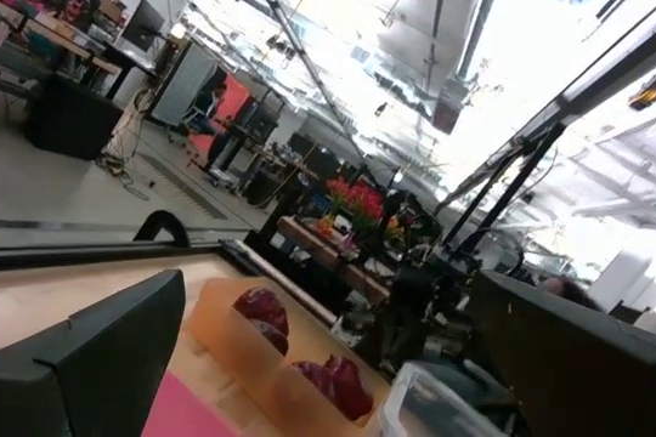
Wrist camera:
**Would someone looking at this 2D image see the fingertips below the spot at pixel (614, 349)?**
No

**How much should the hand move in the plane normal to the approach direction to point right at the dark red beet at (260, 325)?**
0.056 m left, then 0.234 m down

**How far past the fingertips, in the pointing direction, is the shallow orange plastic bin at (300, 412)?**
About 0.228 m

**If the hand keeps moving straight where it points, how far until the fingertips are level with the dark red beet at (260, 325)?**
About 0.320 m

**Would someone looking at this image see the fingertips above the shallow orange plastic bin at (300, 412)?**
Yes

